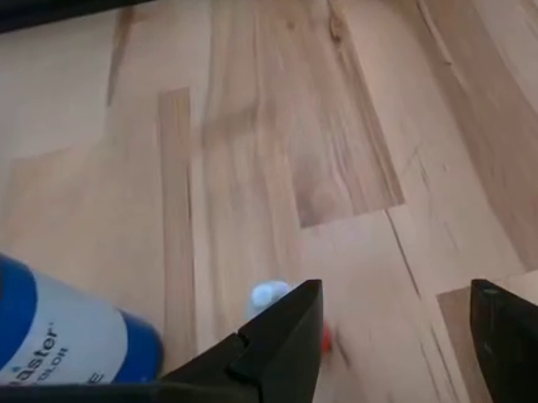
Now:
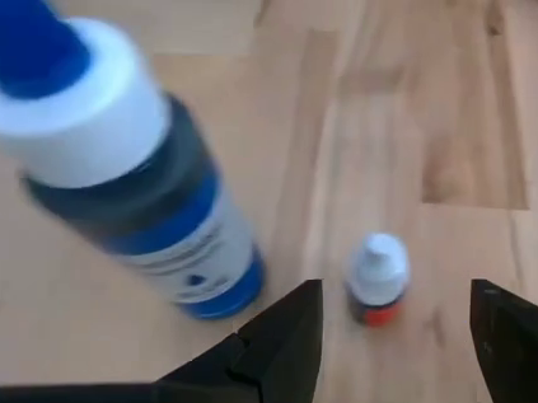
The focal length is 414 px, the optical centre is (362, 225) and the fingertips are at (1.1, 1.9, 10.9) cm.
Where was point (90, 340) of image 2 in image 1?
out of view
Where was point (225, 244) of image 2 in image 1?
[76, 346]
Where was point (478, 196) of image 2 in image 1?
[354, 204]
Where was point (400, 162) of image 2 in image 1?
[272, 195]
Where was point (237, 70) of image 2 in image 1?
[97, 156]
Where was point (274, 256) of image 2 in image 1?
[167, 328]
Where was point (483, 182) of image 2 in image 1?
[357, 188]
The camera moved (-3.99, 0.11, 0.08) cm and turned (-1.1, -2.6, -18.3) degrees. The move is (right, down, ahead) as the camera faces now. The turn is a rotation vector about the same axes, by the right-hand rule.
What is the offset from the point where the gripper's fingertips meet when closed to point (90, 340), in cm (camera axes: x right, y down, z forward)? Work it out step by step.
In image 1: out of view, so can't triangulate
Depth ~ 13.9 cm
Right of the camera ~ -9.3 cm
Down from the camera ~ 3.9 cm
Offset = (right, down, depth) - fingertips = (-9.3, 3.9, 13.9) - (1.1, 1.9, 10.9) = (-10.4, 2.0, 3.0) cm
Between the fingers? no
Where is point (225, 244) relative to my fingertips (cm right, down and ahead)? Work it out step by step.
In image 1: (76, 346)
Lens distortion: small
Without the rotation = (76, 346) rotated by (1.1, 2.6, 18.3) degrees = (82, 244)
Disparity in x = 82 - 225 = -143 px
Pixels from centre = 82 - 362 = -280 px
Depth = (focal length * move right - pixels from centre * move ahead) / disparity = (414 * (-3.99) - (-280) * 0.08) / (-143) = (-1651.86 - (-22.4)) / (-143) = -1629.46 / (-143) = 11.4 cm
Right of the camera = (x - centre x) * depth / focal length = (225 - 362) * 11.4 / 414 = -3.8 cm
Down from the camera = (y - centre y) * depth / focal length = (244 - 225) * 11.4 / 414 = 0.5 cm
Offset = (right, down, depth) - fingertips = (-3.8, 0.5, 11.4) - (1.1, 1.9, 10.9) = (-4.9, -1.4, 0.5) cm
Between the fingers? maybe
